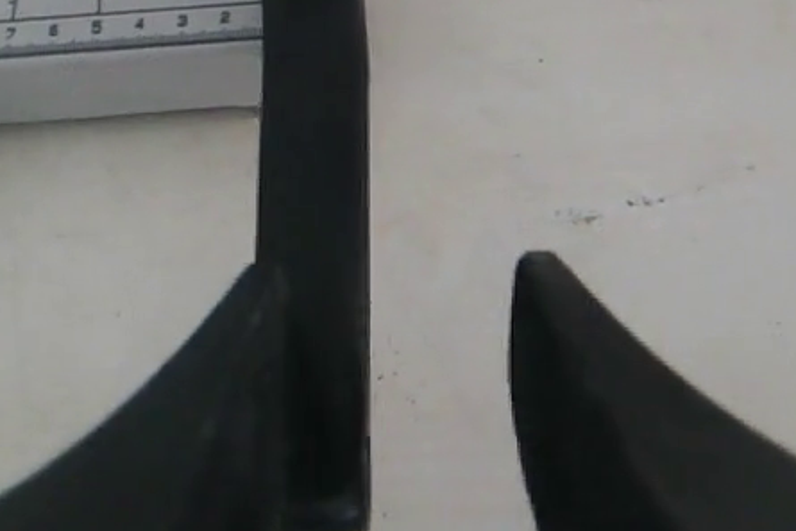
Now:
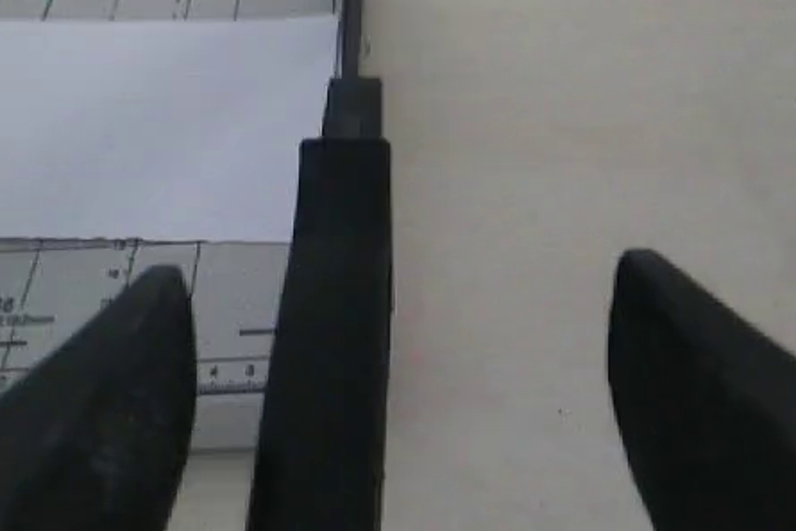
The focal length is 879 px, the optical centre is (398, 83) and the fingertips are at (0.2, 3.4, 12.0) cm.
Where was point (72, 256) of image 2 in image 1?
out of view
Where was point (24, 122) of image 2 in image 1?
out of view
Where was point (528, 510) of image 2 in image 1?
[506, 161]
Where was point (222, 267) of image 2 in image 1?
out of view
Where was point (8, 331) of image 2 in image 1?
out of view
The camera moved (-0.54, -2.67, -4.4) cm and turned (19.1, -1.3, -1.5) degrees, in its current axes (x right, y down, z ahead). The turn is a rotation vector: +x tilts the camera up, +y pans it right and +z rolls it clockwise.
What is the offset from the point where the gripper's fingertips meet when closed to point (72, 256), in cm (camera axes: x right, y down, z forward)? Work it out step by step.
In image 1: out of view, so can't triangulate
Depth ≈ 27.9 cm
Right of the camera = (x - centre x) × depth / focal length = (72 - 398) × 27.9 / 879 = -10.3 cm
Down from the camera = (y - centre y) × depth / focal length = (256 - 83) × 27.9 / 879 = 5.5 cm
Offset = (right, down, depth) - fingertips = (-10.3, 5.5, 27.9) - (0.2, 3.4, 12.0) = (-10.5, 2.1, 15.9) cm
Would the fingertips close on that exact spot? no
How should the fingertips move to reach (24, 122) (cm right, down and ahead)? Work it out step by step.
In image 1: out of view, so can't triangulate
Depth ≈ 32.2 cm
Right of the camera = (x - centre x) × depth / focal length = (24 - 398) × 32.2 / 879 = -13.7 cm
Down from the camera = (y - centre y) × depth / focal length = (122 - 83) × 32.2 / 879 = 1.4 cm
Offset = (right, down, depth) - fingertips = (-13.7, 1.4, 32.2) - (0.2, 3.4, 12.0) = (-13.9, -2.0, 20.2) cm
Would the fingertips close on that exact spot? no
